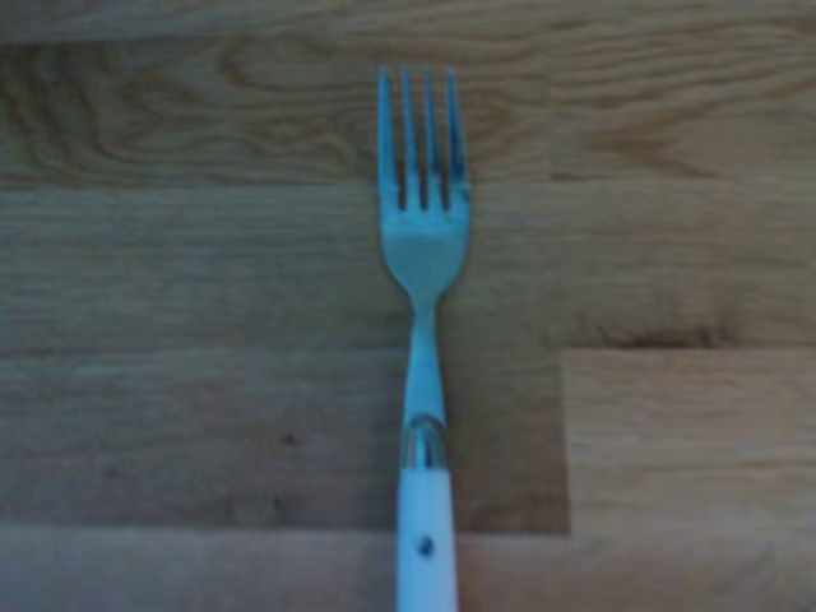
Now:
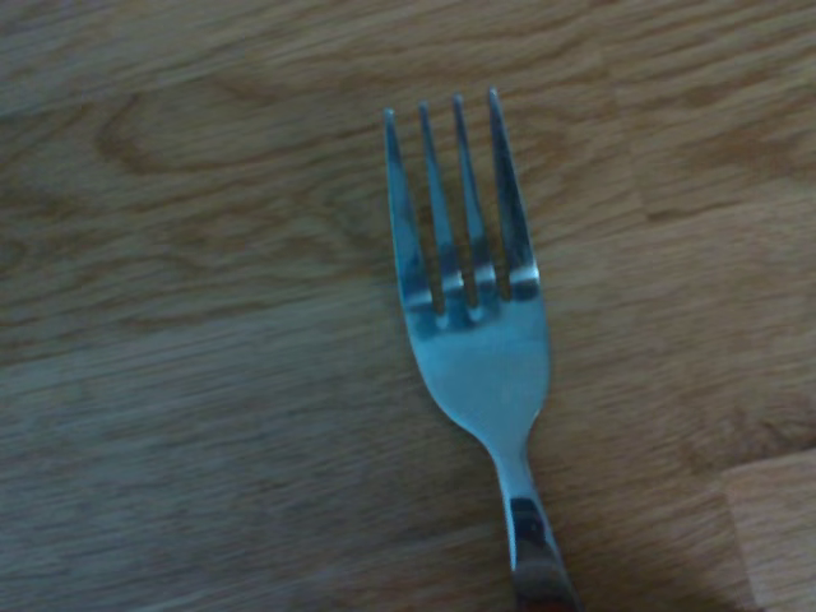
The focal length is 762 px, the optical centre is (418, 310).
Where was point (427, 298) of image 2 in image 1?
[395, 199]
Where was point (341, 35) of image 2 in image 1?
[383, 20]
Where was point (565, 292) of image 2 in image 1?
[487, 214]
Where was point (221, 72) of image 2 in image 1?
[302, 30]
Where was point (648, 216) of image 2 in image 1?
[552, 175]
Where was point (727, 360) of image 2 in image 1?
[581, 278]
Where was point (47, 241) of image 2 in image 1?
[176, 118]
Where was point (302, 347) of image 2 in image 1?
[314, 214]
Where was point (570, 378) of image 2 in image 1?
[477, 268]
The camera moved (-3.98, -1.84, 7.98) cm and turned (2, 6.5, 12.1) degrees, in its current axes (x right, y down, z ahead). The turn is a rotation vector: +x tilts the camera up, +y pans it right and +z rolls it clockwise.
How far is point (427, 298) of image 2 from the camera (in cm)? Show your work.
Same point in image 1: (395, 199)
Lens distortion: small
Without the rotation = (395, 199) rotated by (-2, -6.5, -12.1) degrees = (288, 241)
Disparity in x = 288 - 427 = -139 px
Pixels from centre = 288 - 418 = -130 px
Depth = (focal length * move right - pixels from centre * move ahead) / disparity = (762 * (-3.98) - (-130) * 7.98) / (-139) = (-3032.76 - (-1037.4)) / (-139) = -1995.36 / (-139) = 14.4 cm
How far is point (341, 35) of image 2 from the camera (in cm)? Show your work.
Same point in image 1: (383, 20)
Lens distortion: small
Without the rotation = (383, 20) rotated by (-2, -6.5, -12.1) degrees = (239, 68)
Disparity in x = 239 - 341 = -102 px
Pixels from centre = 239 - 418 = -179 px
Depth = (focal length * move right - pixels from centre * move ahead) / disparity = (762 * (-3.98) - (-179) * 7.98) / (-102) = (-3032.76 - (-1428.42)) / (-102) = -1604.34 / (-102) = 15.7 cm
